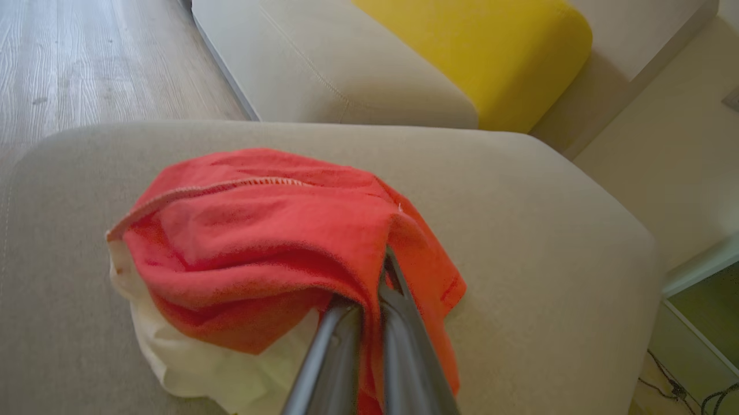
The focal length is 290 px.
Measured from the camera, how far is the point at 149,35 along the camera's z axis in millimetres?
1121

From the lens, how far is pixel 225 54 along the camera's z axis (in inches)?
39.04

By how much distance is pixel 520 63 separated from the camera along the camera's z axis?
0.801m

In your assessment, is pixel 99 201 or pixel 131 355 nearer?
pixel 131 355

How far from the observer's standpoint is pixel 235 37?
2.948 ft

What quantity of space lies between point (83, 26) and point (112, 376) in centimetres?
148.2

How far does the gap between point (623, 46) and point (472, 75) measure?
453 millimetres

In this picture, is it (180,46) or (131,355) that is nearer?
(131,355)

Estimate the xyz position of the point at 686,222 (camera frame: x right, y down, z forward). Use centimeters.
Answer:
(109.2, 5.4, 93.0)

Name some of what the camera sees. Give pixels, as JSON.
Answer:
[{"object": "seat", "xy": [548, 219]}, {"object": "red-and-white garment", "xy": [260, 230]}]

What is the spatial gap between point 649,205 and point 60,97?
74.34 inches

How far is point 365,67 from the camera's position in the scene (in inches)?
26.52

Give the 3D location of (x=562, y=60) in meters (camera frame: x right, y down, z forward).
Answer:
(0.545, -0.411, 0.784)

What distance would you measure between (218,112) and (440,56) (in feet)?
2.536

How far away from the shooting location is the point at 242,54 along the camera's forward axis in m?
0.879

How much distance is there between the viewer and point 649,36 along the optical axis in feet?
2.576

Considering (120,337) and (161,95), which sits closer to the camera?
(120,337)

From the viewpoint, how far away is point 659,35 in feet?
2.524
